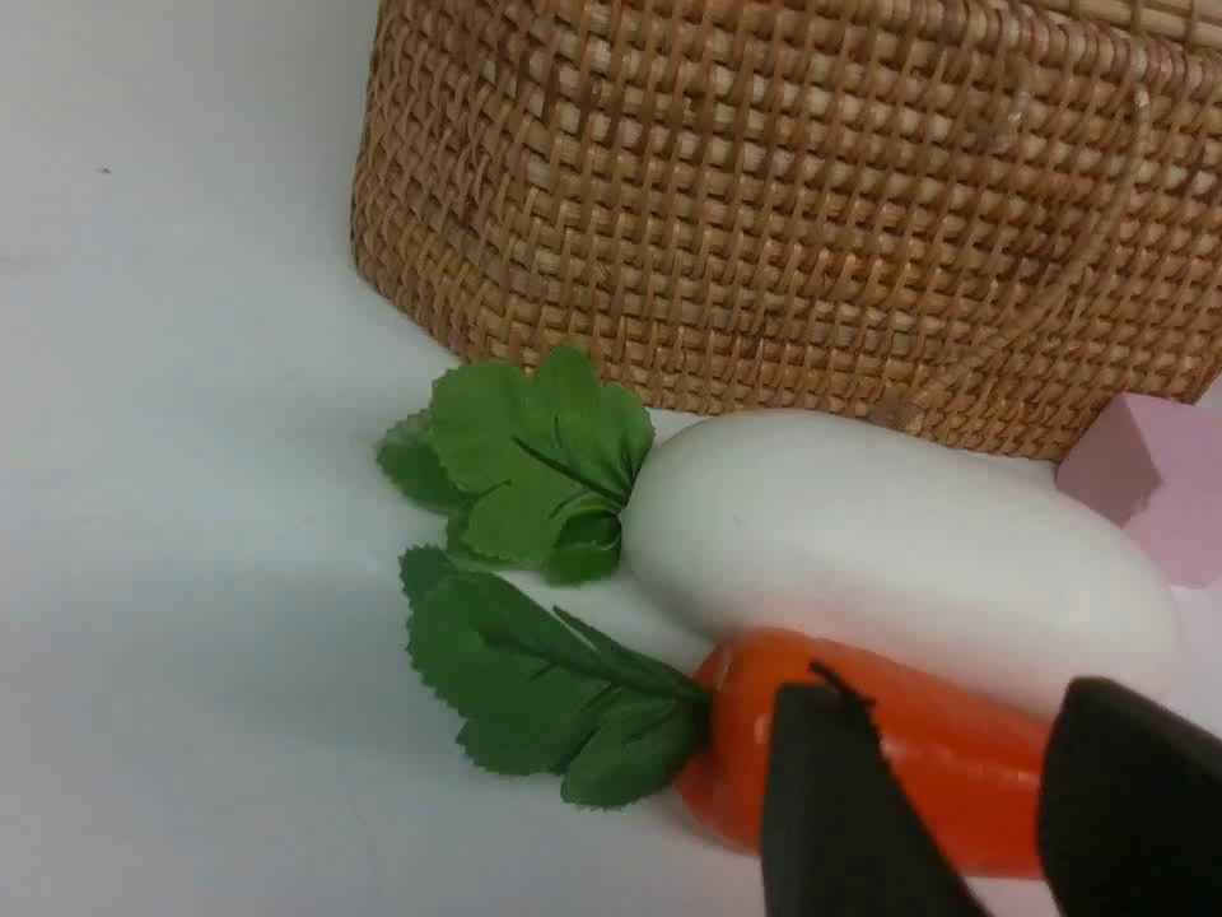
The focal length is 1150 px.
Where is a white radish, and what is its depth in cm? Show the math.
Location: (824, 526)
Edge pixels: (632, 495), (1173, 616)
Size in the image = √((1173 − 632)² + (616 − 495)²) = 554 px
Real size ≈ 11.8 cm
Distance = focal length × real size / size in the image = 1150 × 11.8 / 554 = 24.5 cm
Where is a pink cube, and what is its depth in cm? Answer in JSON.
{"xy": [1164, 466], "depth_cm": 29.4}
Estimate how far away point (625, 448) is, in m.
0.257
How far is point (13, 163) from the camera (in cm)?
33.1
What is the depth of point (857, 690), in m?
0.216
